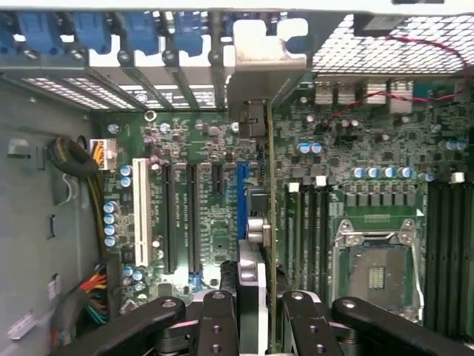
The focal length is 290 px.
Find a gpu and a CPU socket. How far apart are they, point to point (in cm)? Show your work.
Gpu: pixel (252, 285), depth ~ 11.5 cm
CPU socket: pixel (378, 268), depth ~ 25.1 cm
Difference in the image plane ~ 12.2 cm
Depth difference = 25.1 - 11.5 = 13.6 cm
Total distance = sqrt(difference in the image plane**2 + depth difference**2) = sqrt(12.2**2 + 13.6**2) = 18.3 cm
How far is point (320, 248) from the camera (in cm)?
24.7
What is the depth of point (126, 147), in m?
0.238
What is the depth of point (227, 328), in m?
0.083
